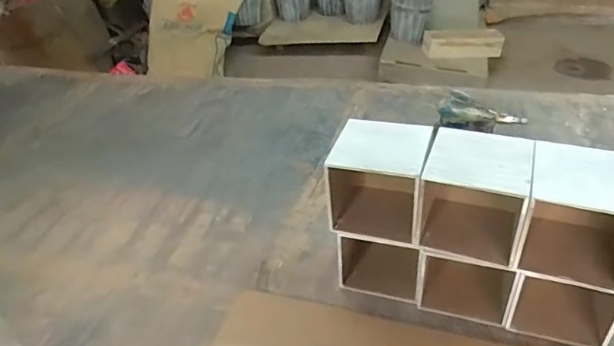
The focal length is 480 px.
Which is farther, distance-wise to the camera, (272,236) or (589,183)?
(272,236)

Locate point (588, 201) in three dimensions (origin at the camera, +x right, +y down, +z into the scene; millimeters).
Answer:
(282, 28, 482)

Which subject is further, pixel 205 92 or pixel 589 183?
pixel 205 92

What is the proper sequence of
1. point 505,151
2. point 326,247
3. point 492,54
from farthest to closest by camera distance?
point 492,54 → point 326,247 → point 505,151

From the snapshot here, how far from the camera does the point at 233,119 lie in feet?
3.836

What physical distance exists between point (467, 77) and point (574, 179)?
6.893 feet

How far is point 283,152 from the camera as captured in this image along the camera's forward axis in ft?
3.333

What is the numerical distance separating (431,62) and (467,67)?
0.188 metres

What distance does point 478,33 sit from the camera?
2.567 m

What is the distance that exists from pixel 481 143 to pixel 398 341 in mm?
271

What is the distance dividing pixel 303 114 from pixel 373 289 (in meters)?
0.547

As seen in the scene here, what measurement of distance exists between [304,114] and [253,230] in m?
0.405

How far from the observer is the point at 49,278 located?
0.813 meters

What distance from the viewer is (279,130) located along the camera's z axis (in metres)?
1.090

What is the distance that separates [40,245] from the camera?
34.65 inches

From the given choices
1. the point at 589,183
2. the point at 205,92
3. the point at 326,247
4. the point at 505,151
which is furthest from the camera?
the point at 205,92

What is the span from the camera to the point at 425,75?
8.195ft

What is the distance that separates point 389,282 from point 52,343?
490 millimetres

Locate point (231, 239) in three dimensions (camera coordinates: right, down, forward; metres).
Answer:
(-0.127, 0.111, 0.797)

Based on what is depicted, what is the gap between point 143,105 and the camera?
128.5 centimetres

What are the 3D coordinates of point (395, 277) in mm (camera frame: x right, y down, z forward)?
(128, 151, 689)

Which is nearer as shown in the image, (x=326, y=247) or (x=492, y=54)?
(x=326, y=247)

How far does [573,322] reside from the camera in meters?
0.622
